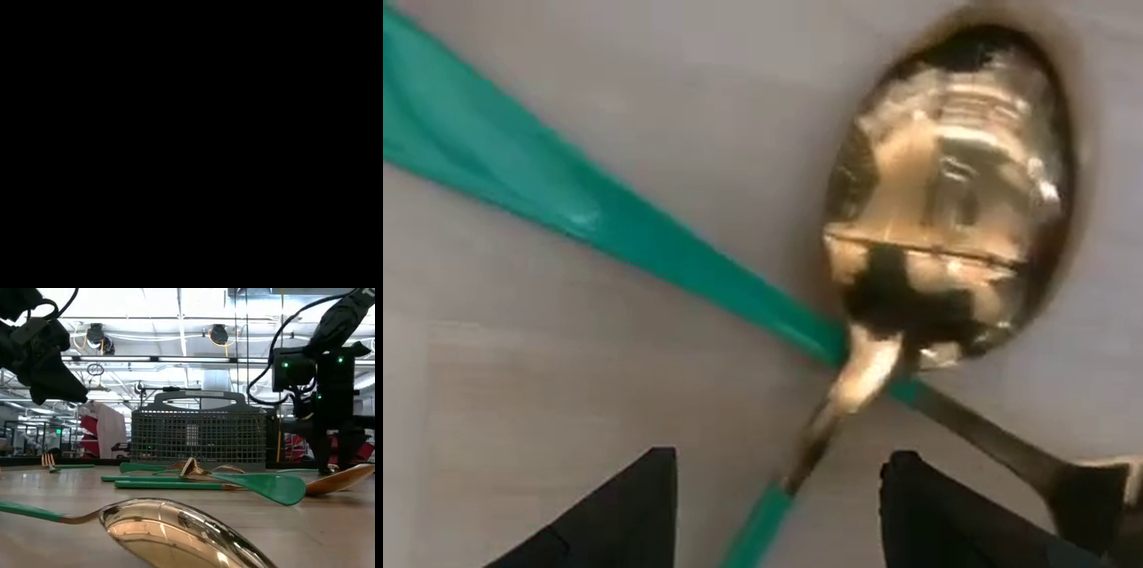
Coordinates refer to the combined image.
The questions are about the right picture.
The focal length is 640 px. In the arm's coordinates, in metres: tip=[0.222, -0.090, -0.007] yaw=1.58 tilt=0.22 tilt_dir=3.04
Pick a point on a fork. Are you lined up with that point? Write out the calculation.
Fork: at (519, 148)
Where the gripper would land: (779, 463)
Gap right in the picture ~ -0.042 m
Gap up in the picture ~ 0.053 m
Picture right, in the arm's axes = (cos(yaw), sin(yaw)) = (cos(1.58), sin(1.58)) = (-0.009, 1.000)
Picture up, in the arm's axes = (-sin(yaw), cos(yaw)) = (-1.000, -0.009)
Move = gap right * picture right + gap up * picture up = -0.042 * (-0.009, 1.000) + 0.053 * (-1.000, -0.009) = (-0.053, -0.042) m
Goal = tip + move = (0.222, -0.090) + (-0.053, -0.042) = (0.169, -0.132) m
Distance to move = sqrt((-0.053)**2 + (-0.042)**2) = 0.068 m
Lined up (within 0.02 m)? 0.068 >= 0.02, so no
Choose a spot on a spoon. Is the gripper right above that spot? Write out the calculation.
Spoon: at (949, 167)
Where the gripper would land: (779, 463)
Gap right in the picture ~ 0.024 m
Gap up in the picture ~ 0.049 m
Picture right, in the arm's axes = (cos(yaw), sin(yaw)) = (cos(1.58), sin(1.58)) = (-0.009, 1.000)
Picture up, in the arm's axes = (-sin(yaw), cos(yaw)) = (-1.000, -0.009)
Move = gap right * picture right + gap up * picture up = 0.024 * (-0.009, 1.000) + 0.049 * (-1.000, -0.009) = (-0.049, 0.024) m
Goal = tip + move = (0.222, -0.090) + (-0.049, 0.024) = (0.173, -0.066) m
Distance to move = sqrt((-0.049)**2 + 0.024**2) = 0.055 m
Lined up (within 0.02 m)? 0.055 >= 0.02, so no
